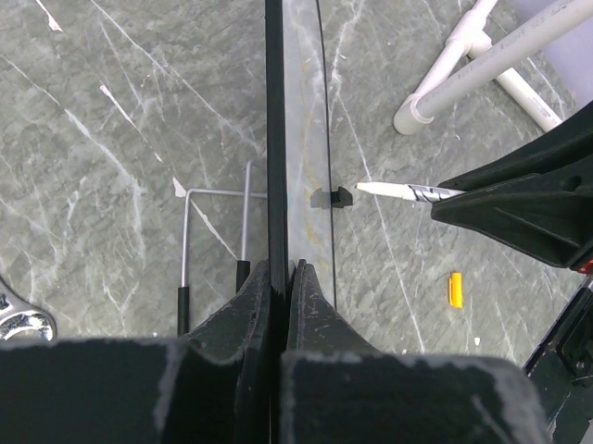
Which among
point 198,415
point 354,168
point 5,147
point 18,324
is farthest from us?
point 354,168

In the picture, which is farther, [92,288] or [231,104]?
[231,104]

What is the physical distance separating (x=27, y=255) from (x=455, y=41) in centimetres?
55.6

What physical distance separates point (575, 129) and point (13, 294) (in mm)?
407

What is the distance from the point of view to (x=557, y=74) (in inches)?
25.06

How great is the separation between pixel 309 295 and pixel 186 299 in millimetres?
288

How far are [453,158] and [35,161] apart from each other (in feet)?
1.537

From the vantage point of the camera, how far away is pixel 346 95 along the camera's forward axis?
1.581 ft

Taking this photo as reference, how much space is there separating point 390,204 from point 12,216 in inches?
14.80

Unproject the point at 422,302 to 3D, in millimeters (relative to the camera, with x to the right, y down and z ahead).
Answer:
(148, 95, 462)

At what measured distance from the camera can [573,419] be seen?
500 millimetres

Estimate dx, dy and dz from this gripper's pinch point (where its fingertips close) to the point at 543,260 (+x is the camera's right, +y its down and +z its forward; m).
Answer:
(0.145, 0.004, 0.077)

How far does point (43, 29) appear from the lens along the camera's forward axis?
1.237ft

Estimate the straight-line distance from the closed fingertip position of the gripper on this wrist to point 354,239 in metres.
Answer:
0.306

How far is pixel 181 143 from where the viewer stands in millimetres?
401

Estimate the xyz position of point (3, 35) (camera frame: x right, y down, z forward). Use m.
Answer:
(-0.264, -0.168, 0.364)

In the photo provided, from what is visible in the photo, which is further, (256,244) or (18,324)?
(256,244)

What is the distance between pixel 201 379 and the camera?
0.154 ft

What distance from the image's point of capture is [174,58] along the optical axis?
1.363ft

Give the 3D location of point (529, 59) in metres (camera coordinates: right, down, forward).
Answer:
(0.368, -0.257, 0.618)

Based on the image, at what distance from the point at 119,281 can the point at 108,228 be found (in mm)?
49

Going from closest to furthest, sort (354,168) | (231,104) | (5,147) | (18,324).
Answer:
1. (18,324)
2. (5,147)
3. (231,104)
4. (354,168)

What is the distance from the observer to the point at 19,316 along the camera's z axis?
322 millimetres

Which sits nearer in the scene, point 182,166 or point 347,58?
point 182,166

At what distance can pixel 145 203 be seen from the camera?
378 millimetres

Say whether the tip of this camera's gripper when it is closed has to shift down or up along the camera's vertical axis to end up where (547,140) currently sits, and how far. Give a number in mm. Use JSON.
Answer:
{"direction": "up", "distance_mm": 61}

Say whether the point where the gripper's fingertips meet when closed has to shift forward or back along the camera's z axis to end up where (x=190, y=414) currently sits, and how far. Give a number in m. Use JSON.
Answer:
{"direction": "back", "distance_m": 0.103}
